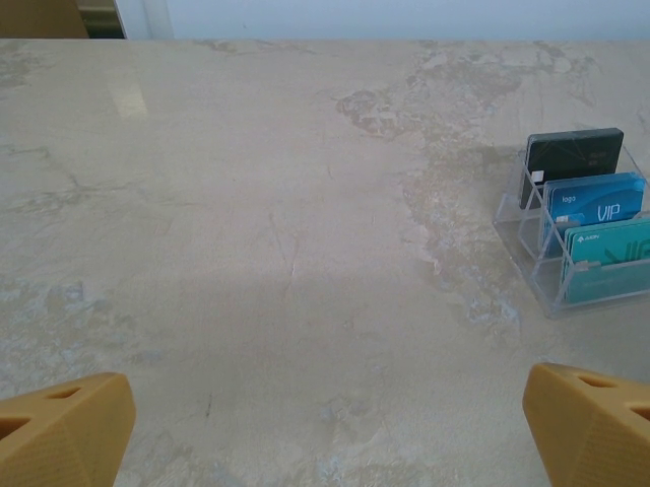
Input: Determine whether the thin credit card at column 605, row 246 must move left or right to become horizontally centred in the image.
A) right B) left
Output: B
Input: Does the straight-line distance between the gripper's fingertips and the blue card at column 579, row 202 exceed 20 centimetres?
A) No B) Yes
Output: B
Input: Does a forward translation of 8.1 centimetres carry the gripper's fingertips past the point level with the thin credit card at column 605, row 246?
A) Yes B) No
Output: B
